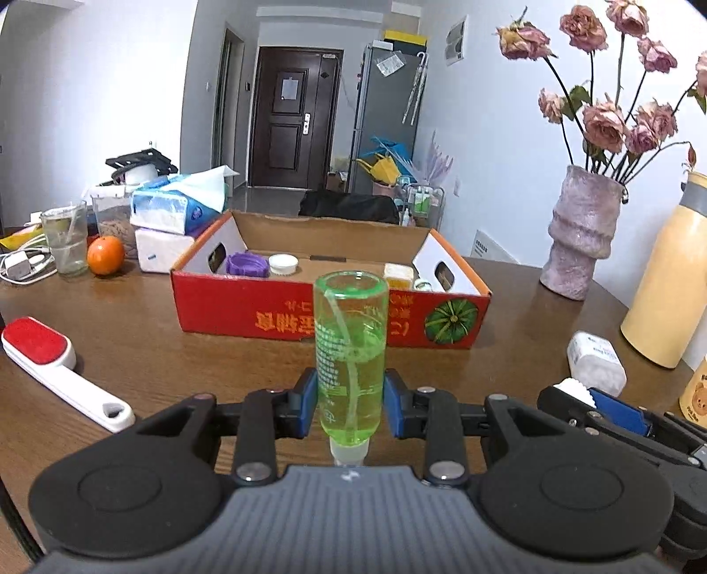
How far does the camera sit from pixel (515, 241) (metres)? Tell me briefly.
The camera is 1.22m from pixel (515, 241).
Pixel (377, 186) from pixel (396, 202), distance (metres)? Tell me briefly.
Roughly 0.57m in a straight line.
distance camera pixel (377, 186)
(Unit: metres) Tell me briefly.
It's roughly 2.71m from the lens.
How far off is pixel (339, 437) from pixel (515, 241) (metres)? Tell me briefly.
Close to 1.29m.
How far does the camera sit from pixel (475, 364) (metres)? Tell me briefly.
About 0.34m from the camera.
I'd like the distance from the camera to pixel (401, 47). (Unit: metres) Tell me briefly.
I'd say 2.44m.
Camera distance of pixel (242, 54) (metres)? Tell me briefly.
The depth is 3.13m.
